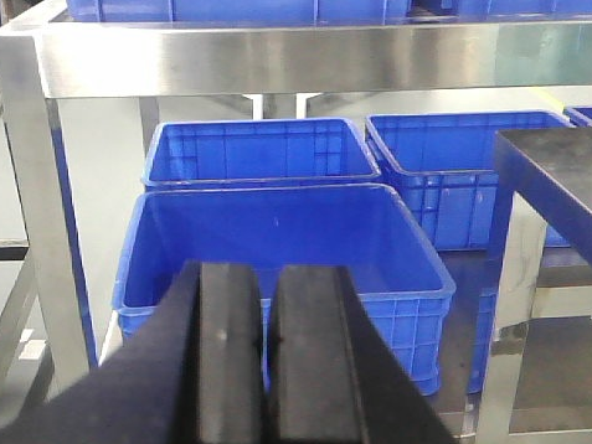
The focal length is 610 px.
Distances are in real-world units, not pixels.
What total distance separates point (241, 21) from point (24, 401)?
39.00 inches

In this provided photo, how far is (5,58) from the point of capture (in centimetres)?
50.5

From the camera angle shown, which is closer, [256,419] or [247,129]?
[256,419]

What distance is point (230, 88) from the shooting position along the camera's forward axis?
21.13 inches

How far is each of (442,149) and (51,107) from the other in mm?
962

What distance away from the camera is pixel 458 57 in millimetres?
550

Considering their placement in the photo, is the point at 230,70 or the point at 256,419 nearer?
the point at 256,419

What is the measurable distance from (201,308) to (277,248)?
948 mm

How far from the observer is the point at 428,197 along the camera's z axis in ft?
3.643

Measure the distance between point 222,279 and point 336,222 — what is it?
3.088ft

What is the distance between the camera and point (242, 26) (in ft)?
1.736

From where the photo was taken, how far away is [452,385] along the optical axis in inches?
34.50

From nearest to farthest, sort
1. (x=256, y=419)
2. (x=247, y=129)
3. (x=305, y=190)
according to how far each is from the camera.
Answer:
1. (x=256, y=419)
2. (x=305, y=190)
3. (x=247, y=129)

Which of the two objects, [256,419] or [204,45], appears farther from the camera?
[204,45]

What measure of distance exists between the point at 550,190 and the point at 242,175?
890 mm

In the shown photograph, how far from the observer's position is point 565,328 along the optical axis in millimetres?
993

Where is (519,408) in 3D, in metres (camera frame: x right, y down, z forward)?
(0.287, 0.240, 0.852)

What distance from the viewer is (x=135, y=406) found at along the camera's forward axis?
0.235ft

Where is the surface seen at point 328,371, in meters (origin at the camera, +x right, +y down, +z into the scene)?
(0.004, 0.020, 0.086)

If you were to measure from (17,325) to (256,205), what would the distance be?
0.541m

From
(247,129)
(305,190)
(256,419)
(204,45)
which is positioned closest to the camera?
(256,419)

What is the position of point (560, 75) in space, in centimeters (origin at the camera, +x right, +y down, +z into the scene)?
(23.7, -13.4, 57.1)

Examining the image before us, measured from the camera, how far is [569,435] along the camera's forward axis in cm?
82.3
